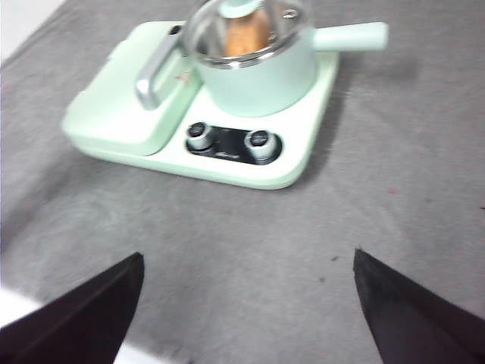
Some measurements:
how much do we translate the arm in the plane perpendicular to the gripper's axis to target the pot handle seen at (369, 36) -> right: 13.3 centimeters, up: 8.4 centimeters
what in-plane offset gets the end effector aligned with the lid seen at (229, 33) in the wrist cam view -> left: 2.3 centimeters, up: 8.8 centimeters
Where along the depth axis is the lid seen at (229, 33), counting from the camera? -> 41.9 centimeters
